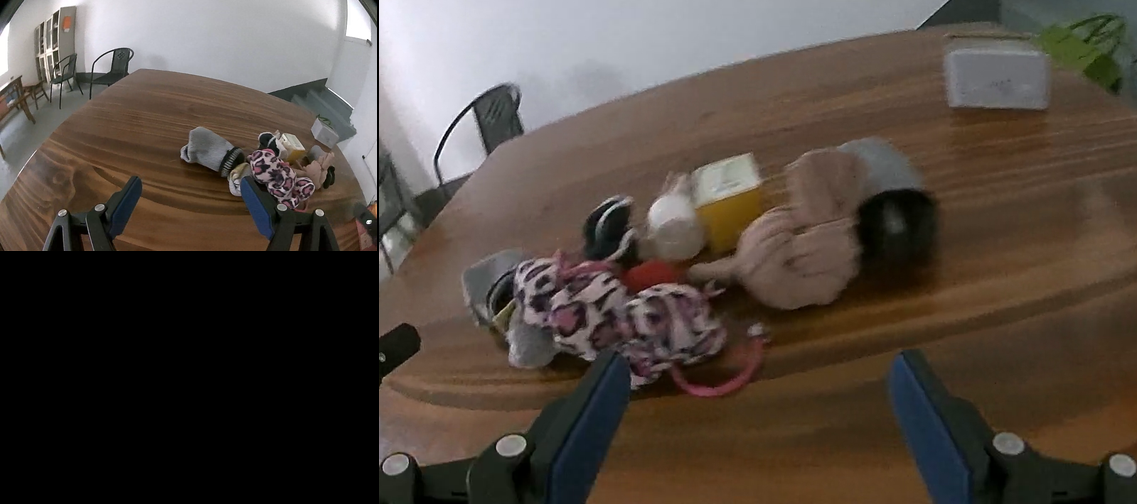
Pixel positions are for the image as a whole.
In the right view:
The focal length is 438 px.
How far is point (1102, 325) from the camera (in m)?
0.181
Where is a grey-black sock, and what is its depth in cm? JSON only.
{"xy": [892, 198], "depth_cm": 24.1}
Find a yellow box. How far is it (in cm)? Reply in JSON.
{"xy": [728, 198], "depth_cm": 29.0}
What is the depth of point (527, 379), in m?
0.265
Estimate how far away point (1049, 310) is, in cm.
20.1
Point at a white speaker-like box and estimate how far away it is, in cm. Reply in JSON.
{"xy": [999, 76], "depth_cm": 35.5}
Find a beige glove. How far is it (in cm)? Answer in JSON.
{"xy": [803, 247], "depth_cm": 23.3}
